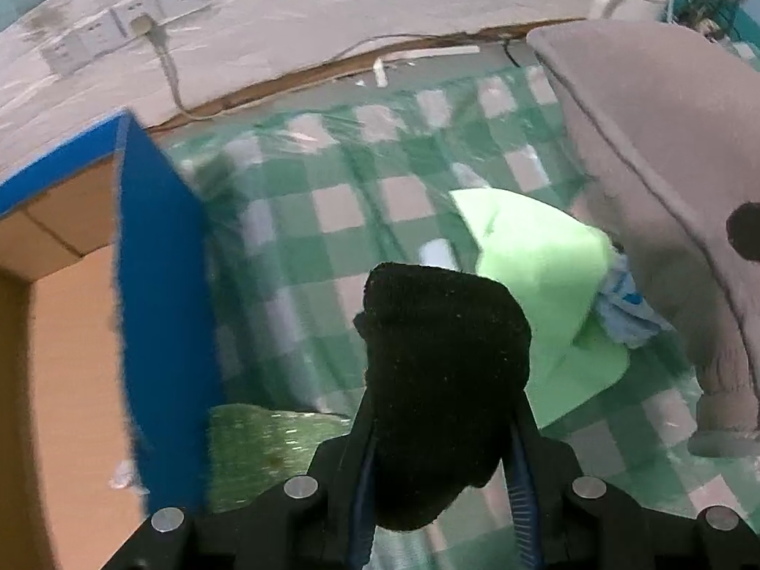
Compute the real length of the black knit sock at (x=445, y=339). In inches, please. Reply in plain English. I make the black knit sock at (x=445, y=339) about 2.1 inches.
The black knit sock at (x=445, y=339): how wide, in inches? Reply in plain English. I'd put it at 1.4 inches.
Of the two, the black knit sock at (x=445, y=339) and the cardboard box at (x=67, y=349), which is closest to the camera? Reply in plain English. The black knit sock is nearer.
